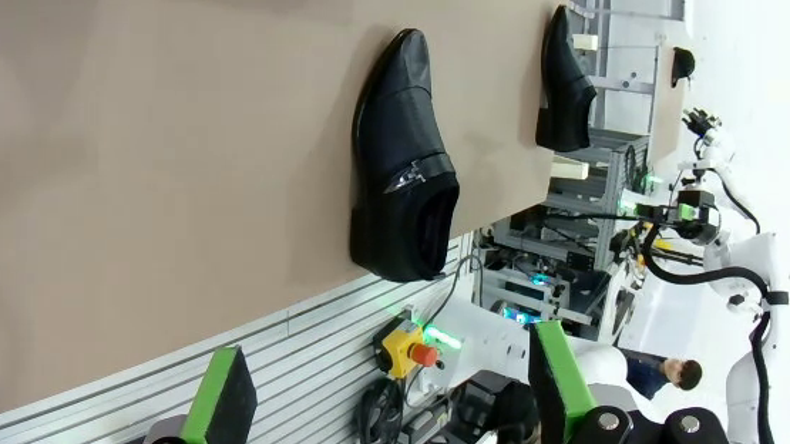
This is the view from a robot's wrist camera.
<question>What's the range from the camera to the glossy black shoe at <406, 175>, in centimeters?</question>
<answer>50.9cm.</answer>
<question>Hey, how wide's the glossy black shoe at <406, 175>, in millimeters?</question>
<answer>96mm.</answer>
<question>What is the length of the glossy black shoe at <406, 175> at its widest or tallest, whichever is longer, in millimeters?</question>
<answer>265mm.</answer>
